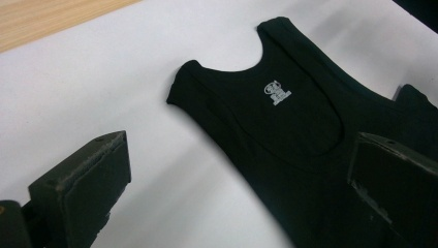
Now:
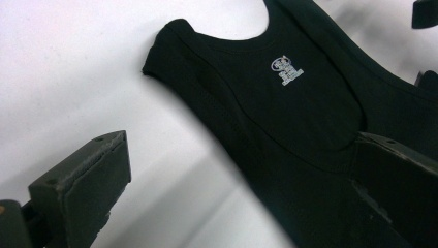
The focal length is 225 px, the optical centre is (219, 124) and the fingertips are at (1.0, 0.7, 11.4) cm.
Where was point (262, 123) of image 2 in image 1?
[256, 136]
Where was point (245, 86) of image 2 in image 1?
[243, 108]
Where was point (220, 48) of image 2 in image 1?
[223, 79]
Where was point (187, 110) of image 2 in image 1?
[199, 129]
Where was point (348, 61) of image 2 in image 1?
[331, 81]
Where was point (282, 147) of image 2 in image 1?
[272, 154]
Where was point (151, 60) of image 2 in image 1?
[172, 94]
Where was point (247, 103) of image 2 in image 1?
[244, 121]
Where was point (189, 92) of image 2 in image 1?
[200, 115]
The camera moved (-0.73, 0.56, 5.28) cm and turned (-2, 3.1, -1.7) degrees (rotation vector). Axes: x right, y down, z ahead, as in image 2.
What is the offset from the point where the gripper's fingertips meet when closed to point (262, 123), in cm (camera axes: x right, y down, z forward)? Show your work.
Match in image 1: (256, 136)
Lens distortion: small
With the camera's turn undone = (256, 136) rotated by (2, -3.1, 1.7) degrees = (243, 129)
Parallax in x = 243 - 262 = -19 px
Pixels from centre = 243 - 219 = 24 px
Depth = (focal length · move right - pixels from centre · move ahead) / parallax = (225 · (-0.73) - 24 · 5.28) / (-19) = (-164.25 - 126.72) / (-19) = -290.97 / (-19) = 15.3 cm
Right of the camera = (x - centre x) · depth / focal length = (262 - 219) · 15.3 / 225 = 2.9 cm
Down from the camera = (y - centre y) · depth / focal length = (123 - 124) · 15.3 / 225 = -0.1 cm
From the fingertips = (right, down, depth) - fingertips = (2.9, -0.1, 15.3) - (1.0, 0.7, 11.4) = (1.9, -0.8, 3.9) cm
Between the fingers? no
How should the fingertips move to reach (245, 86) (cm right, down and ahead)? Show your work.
Match in image 1: (243, 108)
Lens distortion: small
With the camera's turn undone = (243, 108) rotated by (2, -3.1, 1.7) degrees = (231, 101)
Parallax in y = 101 - 86 = 15 px
Pixels from centre = 101 - 124 = -23 px
Depth = (focal length · move down - pixels from centre · move ahead) / parallax = (225 · 0.56 - (-23) · 5.28) / 15 = (126 - (-121.44)) / 15 = 247.44 / 15 = 16.5 cm
Right of the camera = (x - centre x) · depth / focal length = (245 - 219) · 16.5 / 225 = 1.9 cm
Down from the camera = (y - centre y) · depth / focal length = (86 - 124) · 16.5 / 225 = -2.8 cm
From the fingertips = (right, down, depth) - fingertips = (1.9, -2.8, 16.5) - (1.0, 0.7, 11.4) = (0.9, -3.5, 5.1) cm
Between the fingers? no
